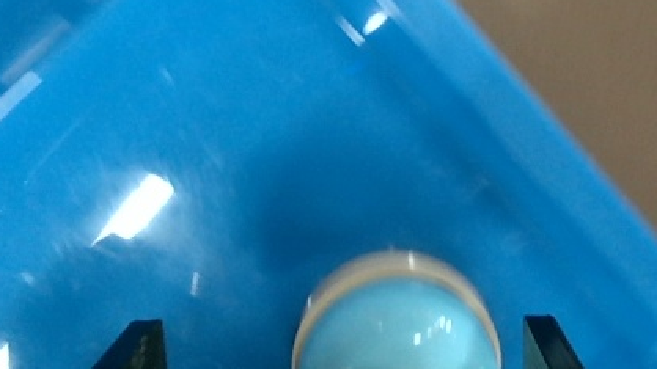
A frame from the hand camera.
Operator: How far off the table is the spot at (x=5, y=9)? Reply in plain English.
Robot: The spot at (x=5, y=9) is 0.032 meters above the table.
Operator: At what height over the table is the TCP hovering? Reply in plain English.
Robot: The tool tip's height over the table is 0.036 meters.
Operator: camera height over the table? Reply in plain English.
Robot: The camera is 0.193 meters above the table.
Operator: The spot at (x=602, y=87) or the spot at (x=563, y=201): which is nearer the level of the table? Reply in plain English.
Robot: Of the spot at (x=602, y=87) and the spot at (x=563, y=201), the spot at (x=602, y=87) is lower.
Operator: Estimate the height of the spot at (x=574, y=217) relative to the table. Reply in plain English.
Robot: Relative to the table, the height of the spot at (x=574, y=217) is 0.035 meters.
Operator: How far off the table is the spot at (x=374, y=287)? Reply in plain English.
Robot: The spot at (x=374, y=287) is 0.021 meters above the table.
